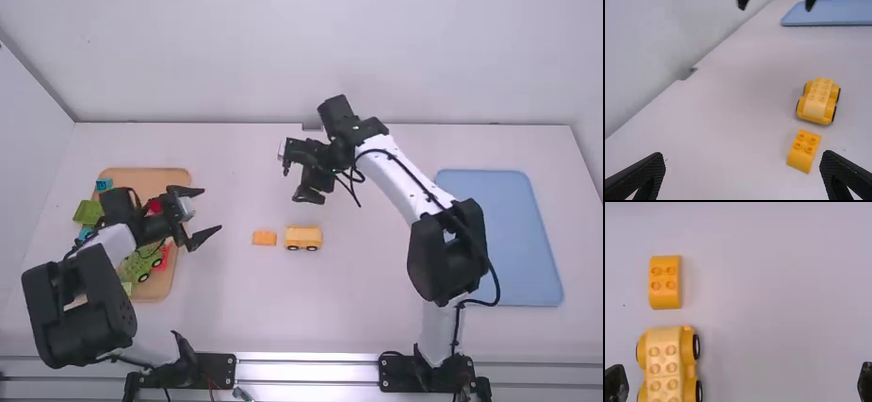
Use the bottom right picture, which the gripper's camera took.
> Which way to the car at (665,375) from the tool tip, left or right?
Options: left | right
left
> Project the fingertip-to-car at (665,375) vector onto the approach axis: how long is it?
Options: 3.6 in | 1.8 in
3.6 in
